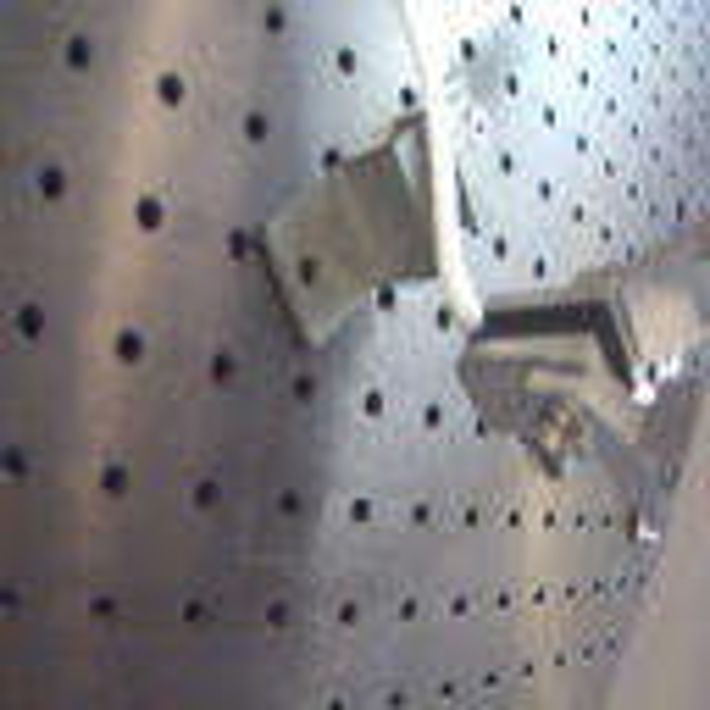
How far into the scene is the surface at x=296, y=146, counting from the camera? 0.158 m or so.
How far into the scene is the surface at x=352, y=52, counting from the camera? 0.168 m or so.
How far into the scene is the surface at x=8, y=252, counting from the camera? 0.114 m or so.
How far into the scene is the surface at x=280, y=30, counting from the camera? 0.155 m or so.
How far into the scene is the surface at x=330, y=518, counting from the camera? 0.168 m or so.
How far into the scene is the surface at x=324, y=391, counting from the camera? 0.166 m or so.
